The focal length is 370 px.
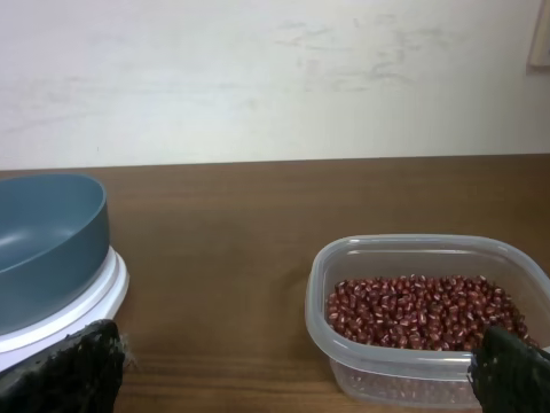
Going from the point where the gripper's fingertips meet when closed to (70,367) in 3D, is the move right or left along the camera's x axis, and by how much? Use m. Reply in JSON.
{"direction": "left", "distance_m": 0.048}

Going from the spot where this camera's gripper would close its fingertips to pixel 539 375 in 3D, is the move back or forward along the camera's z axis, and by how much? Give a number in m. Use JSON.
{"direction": "back", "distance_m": 0.027}

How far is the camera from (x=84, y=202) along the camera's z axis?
0.37m

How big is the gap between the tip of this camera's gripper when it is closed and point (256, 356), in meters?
0.22

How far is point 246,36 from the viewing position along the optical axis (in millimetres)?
539

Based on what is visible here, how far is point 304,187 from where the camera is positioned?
1.772ft

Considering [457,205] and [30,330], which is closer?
[30,330]

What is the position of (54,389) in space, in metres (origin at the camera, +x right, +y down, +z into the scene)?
(-0.042, 0.035, 0.074)

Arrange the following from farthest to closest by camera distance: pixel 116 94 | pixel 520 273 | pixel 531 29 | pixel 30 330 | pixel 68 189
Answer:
pixel 116 94
pixel 531 29
pixel 68 189
pixel 30 330
pixel 520 273

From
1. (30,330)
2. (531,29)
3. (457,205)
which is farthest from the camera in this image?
(531,29)

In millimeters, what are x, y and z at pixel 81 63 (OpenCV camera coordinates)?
(-289, -215, 579)

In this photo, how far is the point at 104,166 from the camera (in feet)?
2.18

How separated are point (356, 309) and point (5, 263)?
327 mm

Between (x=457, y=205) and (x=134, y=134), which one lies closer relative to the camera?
(x=457, y=205)

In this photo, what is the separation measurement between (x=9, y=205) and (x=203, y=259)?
7.48 inches

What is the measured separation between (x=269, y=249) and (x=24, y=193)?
0.25 meters

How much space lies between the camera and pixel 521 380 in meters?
0.07

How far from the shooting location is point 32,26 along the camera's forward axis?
0.56 meters

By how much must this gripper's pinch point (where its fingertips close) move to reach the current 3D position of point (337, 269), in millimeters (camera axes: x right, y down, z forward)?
(42, 14, 194)

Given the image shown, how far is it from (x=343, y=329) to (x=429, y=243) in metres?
0.10

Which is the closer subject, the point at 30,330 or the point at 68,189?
the point at 30,330

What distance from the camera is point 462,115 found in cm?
56.5

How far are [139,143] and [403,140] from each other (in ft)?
1.44

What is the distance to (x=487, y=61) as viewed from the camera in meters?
0.52

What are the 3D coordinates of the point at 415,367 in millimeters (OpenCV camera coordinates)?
(76, 88, 196)

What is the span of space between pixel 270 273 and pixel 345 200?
0.567ft

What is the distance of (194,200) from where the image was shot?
1.753 ft
